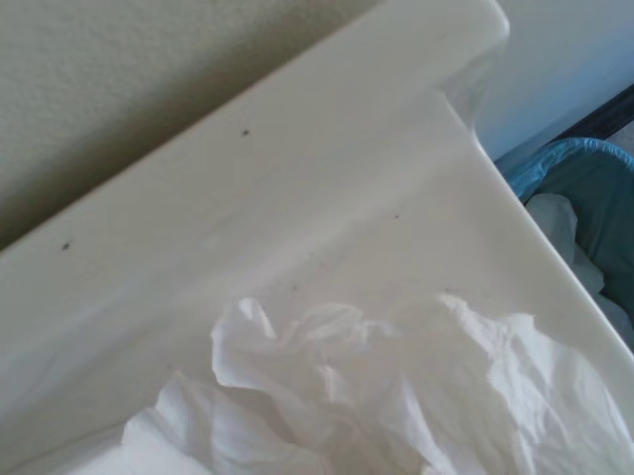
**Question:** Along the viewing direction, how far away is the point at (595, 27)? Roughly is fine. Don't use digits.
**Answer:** Fourteen inches.

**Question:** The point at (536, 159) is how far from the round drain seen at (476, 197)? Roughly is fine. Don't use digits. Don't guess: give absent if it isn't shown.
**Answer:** absent

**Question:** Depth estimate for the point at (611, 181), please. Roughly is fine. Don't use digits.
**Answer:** Twenty-six inches.

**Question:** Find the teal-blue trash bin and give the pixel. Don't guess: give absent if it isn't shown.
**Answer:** (585, 174)

